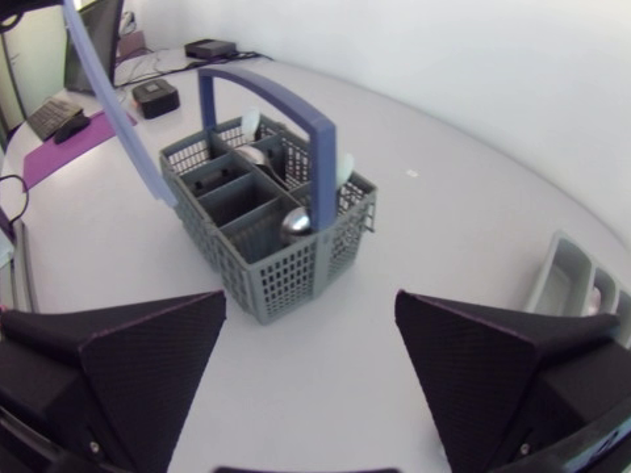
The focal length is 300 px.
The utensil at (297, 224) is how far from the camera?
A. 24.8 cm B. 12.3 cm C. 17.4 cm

A.

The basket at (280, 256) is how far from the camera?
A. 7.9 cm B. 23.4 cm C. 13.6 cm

B.

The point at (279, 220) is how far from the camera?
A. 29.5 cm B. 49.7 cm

A.

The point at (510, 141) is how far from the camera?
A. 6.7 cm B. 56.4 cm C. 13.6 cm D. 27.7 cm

B.

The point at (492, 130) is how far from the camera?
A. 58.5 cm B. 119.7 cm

A.

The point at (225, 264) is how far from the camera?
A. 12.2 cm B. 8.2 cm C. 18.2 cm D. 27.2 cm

D.

